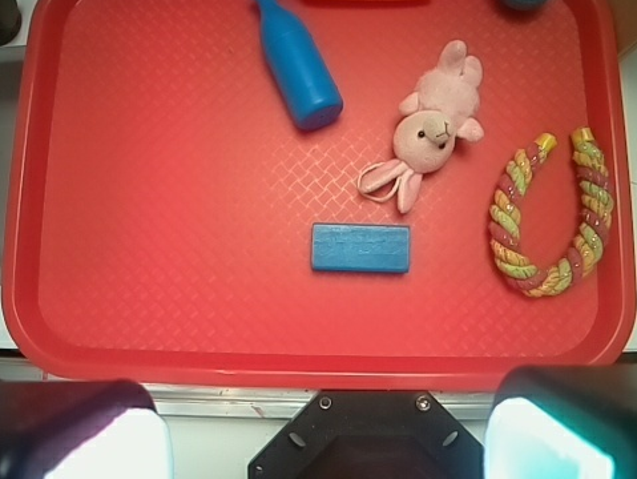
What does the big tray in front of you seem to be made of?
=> Plastic, it seems.
Compute the norm of the vector from the blue bottle at [298, 57] to the spot at [101, 339].
=> Somewhere around 22.8 cm.
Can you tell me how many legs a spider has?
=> A spider has eight legs.
please estimate depth for the blue bottle at [298, 57]
=> Maybe 28.1 cm.
What's the camera depth reading for the spot at [101, 339]?
=> Approximately 28.9 cm.
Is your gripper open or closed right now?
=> It's open.
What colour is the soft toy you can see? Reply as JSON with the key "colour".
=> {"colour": "pink"}
